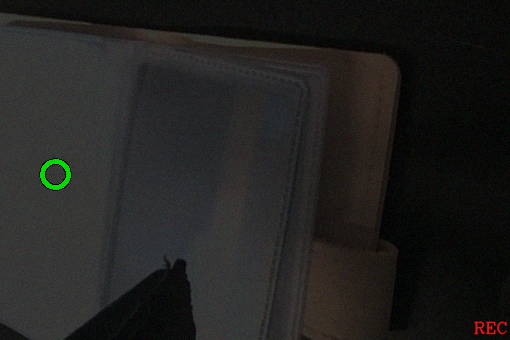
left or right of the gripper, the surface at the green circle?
left
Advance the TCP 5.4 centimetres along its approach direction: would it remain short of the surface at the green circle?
yes
